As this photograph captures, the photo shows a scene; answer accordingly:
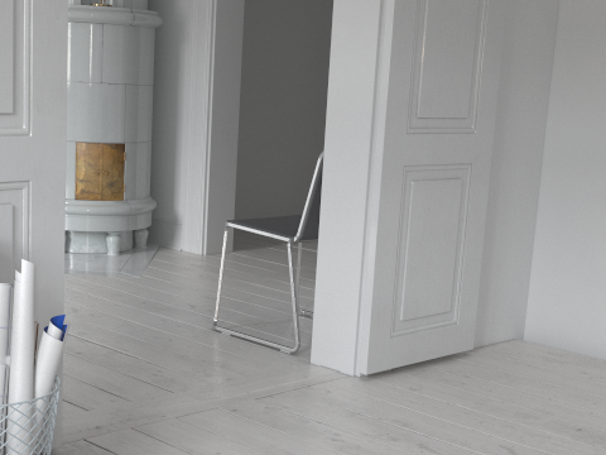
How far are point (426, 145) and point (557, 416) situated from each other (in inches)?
41.9

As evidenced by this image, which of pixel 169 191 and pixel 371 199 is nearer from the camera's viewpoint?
pixel 371 199

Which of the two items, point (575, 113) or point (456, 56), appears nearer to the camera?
point (456, 56)

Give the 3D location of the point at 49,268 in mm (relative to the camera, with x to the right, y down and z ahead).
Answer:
(-673, 109, 2963)

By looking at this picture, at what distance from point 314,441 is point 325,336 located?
0.87 metres

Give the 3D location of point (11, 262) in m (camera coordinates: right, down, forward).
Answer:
(-0.75, 0.09, 2.85)

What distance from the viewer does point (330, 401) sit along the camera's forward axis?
375 cm

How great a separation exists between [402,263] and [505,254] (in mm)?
772

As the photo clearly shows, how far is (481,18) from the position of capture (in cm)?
422

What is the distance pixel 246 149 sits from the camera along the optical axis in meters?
7.73

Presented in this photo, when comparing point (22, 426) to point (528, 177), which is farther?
point (528, 177)

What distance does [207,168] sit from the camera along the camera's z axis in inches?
252

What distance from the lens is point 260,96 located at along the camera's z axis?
305 inches

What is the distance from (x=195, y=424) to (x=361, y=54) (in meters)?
1.42

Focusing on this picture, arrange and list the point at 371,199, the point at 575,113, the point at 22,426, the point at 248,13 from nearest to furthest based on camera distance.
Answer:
the point at 22,426
the point at 371,199
the point at 575,113
the point at 248,13

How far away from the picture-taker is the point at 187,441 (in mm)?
3254

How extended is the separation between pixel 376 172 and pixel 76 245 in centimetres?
279

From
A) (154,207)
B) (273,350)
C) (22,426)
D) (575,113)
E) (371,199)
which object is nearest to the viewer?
(22,426)

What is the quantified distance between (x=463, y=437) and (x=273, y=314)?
1.72 m

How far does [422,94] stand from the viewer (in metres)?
4.02

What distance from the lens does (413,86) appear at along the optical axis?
399 centimetres

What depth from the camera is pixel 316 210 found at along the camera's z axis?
4354mm

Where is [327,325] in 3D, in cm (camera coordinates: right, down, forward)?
(9, 36, 415)
